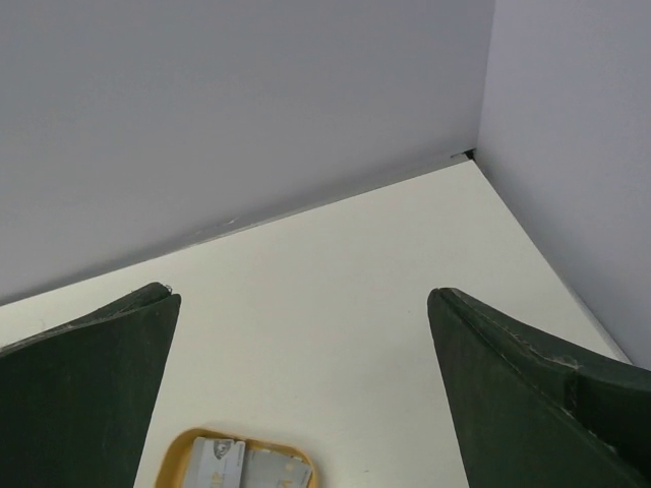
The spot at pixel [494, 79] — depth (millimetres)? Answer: Roughly 685 mm
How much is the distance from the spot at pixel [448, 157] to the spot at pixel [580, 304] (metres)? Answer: Roughly 0.348 m
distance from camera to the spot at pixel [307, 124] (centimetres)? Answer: Roughly 68.3 cm
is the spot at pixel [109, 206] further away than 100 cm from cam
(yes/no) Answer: No
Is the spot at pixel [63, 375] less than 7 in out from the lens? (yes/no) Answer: Yes
